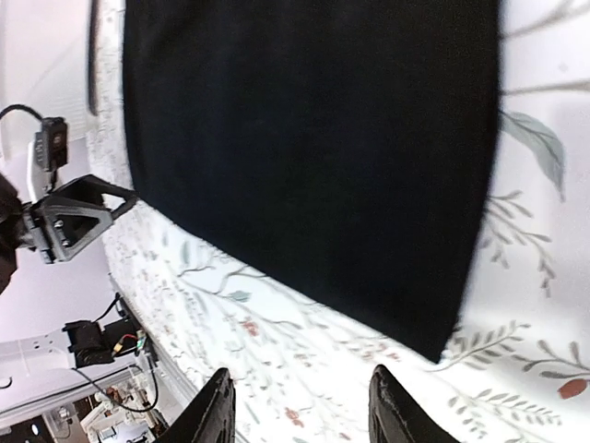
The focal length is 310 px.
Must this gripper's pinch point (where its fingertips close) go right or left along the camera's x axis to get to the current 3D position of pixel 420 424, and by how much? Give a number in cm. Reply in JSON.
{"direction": "right", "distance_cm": 2.7}

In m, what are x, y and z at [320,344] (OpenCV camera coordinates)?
(0.012, 0.062, 0.149)

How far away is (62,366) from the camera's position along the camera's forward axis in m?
0.42

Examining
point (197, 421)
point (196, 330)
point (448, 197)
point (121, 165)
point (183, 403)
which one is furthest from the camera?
point (183, 403)

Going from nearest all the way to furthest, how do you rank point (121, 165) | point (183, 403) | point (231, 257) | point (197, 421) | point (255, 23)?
point (197, 421)
point (255, 23)
point (231, 257)
point (121, 165)
point (183, 403)

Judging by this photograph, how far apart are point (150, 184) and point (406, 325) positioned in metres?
0.23

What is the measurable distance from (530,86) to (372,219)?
6.6cm

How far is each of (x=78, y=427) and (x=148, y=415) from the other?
16.98 inches

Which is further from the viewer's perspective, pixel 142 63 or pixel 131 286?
pixel 131 286

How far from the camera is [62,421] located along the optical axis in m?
0.72

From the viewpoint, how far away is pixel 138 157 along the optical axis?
0.25m

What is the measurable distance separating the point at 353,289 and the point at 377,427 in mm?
54

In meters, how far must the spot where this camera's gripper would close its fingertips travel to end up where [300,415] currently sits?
0.12

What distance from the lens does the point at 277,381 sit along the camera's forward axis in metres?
0.19

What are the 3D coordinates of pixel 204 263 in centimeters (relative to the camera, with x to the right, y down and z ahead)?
(-6.8, 3.2, 22.2)

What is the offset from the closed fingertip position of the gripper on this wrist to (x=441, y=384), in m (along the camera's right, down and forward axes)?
(0.055, 0.012, 0.009)

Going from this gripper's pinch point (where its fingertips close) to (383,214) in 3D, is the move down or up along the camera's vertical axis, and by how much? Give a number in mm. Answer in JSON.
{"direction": "up", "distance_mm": 54}

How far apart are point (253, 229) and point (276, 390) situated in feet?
0.40

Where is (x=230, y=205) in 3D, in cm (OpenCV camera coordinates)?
(-3.5, -0.8, 16.5)

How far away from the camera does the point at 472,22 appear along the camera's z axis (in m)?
0.06

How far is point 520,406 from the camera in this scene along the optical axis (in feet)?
0.26

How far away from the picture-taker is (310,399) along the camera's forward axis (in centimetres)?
16.9

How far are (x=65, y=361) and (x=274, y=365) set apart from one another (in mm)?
495

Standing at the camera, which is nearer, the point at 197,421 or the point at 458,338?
the point at 197,421

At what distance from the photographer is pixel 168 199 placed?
0.739 feet

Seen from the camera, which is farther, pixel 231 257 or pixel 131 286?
pixel 131 286

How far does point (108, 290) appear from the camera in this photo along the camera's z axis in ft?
2.33
